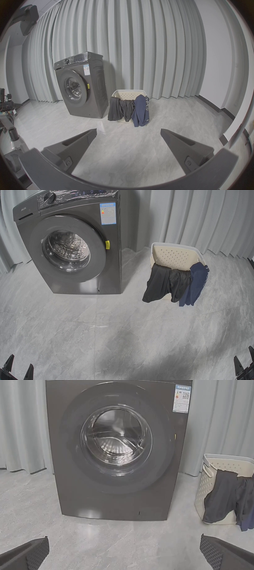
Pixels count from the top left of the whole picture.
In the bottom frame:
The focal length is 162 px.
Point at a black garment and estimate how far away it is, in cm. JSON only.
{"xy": [231, 496], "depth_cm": 67.5}
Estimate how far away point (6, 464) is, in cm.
124.8
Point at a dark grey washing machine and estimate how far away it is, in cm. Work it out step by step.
Position in the image: (115, 433)
Endpoints: (49, 430), (184, 436)
Apparent size = sqrt((184 - 49)**2 + (436 - 430)**2) = 135 px
Physical size ~ 57.5 cm
Depth = focal length * physical size / apparent size = 162 * 57.5 / 135 = 69.0 cm
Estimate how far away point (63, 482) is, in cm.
75.8
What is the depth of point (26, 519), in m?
0.812
